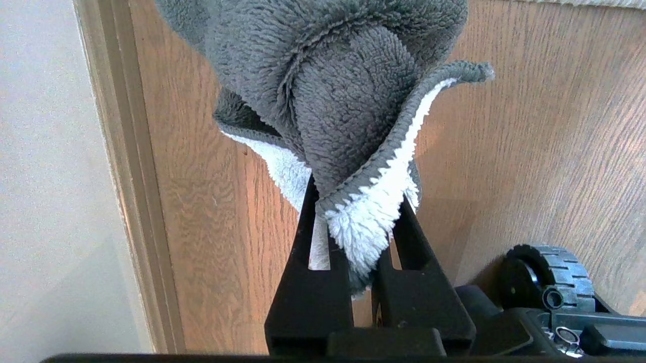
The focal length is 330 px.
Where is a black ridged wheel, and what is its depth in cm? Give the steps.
Location: (543, 280)
Endpoints: (498, 275), (589, 279)
Apparent size = sqrt((589 - 498)**2 + (279 - 275)**2) = 91 px
Actual size ~ 12.9 cm
Depth = focal length * actual size / apparent size = 330 * 12.9 / 91 = 46.8 cm
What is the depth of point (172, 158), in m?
0.484
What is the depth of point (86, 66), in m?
0.352
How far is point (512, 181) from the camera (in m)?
0.495
